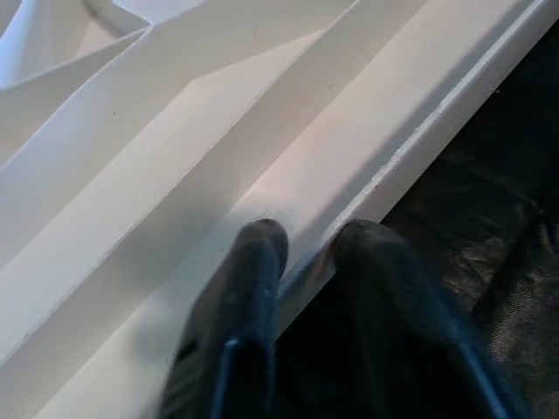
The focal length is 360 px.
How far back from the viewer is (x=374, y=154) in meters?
0.130

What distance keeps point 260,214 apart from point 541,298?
3.55 inches

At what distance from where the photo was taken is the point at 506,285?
10.0 centimetres

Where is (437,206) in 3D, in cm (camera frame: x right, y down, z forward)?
(4.8, -0.1, 11.2)

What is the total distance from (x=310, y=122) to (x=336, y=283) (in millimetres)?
73

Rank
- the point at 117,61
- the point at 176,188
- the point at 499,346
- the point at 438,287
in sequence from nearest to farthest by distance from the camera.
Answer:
the point at 438,287, the point at 499,346, the point at 176,188, the point at 117,61

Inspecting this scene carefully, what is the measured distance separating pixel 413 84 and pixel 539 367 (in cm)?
10.1

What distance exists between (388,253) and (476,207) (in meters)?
0.051

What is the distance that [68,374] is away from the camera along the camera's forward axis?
12.7 cm

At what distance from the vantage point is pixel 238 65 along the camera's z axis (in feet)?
0.588

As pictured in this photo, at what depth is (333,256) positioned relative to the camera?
0.107m

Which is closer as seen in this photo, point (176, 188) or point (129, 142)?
point (176, 188)

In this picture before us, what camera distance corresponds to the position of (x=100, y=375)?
125 mm

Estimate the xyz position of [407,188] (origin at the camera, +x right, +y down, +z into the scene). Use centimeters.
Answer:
(4.0, -0.7, 11.5)

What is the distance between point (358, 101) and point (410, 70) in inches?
0.94

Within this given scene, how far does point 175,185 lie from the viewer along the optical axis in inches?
4.83

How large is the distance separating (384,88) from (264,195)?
64mm

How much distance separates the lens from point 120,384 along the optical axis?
0.395ft

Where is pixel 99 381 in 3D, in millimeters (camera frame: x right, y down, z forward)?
(-66, 62, 124)

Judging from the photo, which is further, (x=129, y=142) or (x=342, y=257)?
(x=129, y=142)

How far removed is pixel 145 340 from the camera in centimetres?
12.3

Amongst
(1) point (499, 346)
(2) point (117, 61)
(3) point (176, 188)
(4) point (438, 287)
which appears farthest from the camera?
(2) point (117, 61)

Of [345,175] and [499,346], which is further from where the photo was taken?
[345,175]
